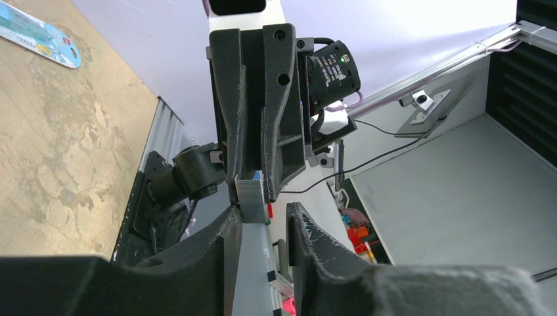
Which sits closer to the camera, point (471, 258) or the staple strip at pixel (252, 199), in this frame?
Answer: the staple strip at pixel (252, 199)
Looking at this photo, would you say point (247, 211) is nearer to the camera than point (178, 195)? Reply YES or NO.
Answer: YES
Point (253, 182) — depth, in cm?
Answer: 13.3 centimetres
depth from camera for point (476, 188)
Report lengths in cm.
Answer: 288.3 centimetres
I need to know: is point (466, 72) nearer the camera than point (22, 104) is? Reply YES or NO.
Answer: NO
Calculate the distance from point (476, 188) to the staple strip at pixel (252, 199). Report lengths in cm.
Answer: 341.6 centimetres
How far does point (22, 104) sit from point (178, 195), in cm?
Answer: 24.9 centimetres
